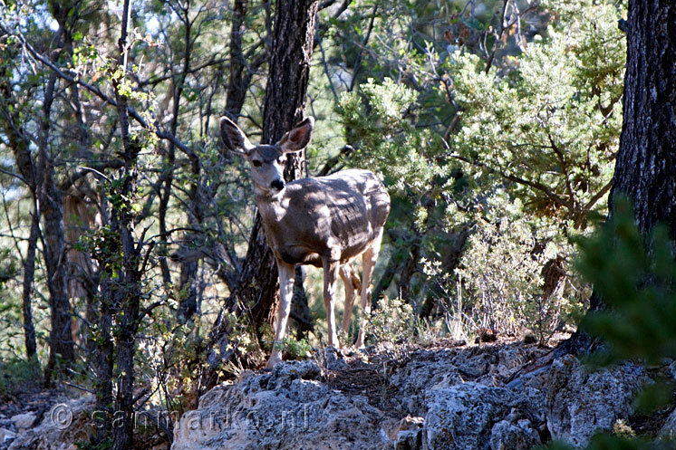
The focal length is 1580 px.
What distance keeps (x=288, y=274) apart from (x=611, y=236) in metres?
10.3

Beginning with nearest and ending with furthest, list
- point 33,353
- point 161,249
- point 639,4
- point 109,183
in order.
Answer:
point 639,4 < point 109,183 < point 161,249 < point 33,353

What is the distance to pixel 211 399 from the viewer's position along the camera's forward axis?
14.1m

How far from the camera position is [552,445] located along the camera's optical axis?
688cm

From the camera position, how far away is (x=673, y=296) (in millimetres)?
6394

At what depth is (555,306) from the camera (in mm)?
14828

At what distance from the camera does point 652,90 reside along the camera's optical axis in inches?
453

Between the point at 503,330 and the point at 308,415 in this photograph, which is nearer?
the point at 308,415

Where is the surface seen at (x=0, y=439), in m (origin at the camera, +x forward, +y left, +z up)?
(17.61, 3.75, -2.39)

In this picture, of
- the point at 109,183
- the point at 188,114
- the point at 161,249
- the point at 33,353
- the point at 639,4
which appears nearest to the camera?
the point at 639,4

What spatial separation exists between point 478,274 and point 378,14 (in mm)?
14627

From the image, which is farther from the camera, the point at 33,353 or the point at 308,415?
the point at 33,353

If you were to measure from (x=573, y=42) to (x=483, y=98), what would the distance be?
6.62 ft

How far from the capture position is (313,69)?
35.8 m

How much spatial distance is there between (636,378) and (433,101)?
23.2 metres

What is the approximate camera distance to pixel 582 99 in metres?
20.1

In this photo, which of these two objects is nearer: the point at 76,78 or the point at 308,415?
the point at 308,415

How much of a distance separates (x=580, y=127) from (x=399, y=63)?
8846mm

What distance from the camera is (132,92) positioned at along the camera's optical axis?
14.0m

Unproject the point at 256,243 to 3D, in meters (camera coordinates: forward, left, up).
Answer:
(18.25, 0.93, -0.21)

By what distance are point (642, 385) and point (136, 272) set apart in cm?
622

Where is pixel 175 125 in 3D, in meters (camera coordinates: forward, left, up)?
(27.58, 2.83, 1.74)

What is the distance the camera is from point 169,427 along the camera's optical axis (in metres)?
15.2
